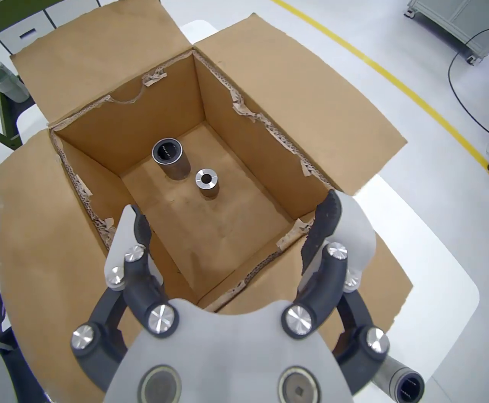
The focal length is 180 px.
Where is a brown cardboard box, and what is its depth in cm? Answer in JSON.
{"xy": [253, 108], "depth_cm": 23.7}
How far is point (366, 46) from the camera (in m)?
1.453
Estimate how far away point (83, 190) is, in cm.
20.1
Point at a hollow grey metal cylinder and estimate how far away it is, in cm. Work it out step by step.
Position in the image: (178, 167)
Edge pixels: (158, 141), (187, 175)
Span in the image = √((187 − 158)² + (175 − 141)²) = 45 px
Physical span ≈ 7.9 cm
Depth = focal length × physical span ÷ span in the image = 180 × 7.9 ÷ 45 = 31.6 cm
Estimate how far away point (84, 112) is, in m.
0.230
